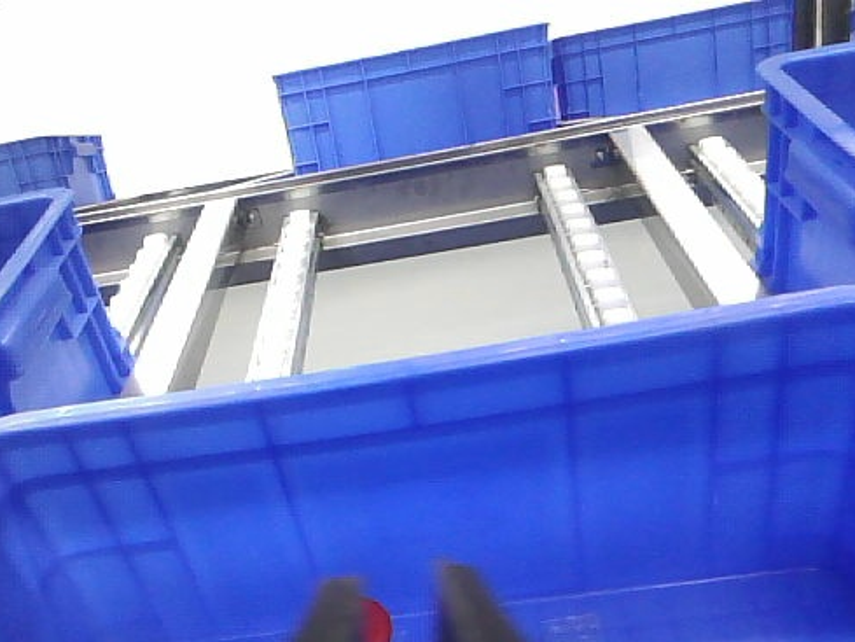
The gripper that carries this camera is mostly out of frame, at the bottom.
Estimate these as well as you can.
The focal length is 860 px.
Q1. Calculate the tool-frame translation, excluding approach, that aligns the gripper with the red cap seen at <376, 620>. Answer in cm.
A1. left by 0.7; down by 15.5

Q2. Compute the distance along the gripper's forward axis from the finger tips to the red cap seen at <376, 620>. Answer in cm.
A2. 22.6

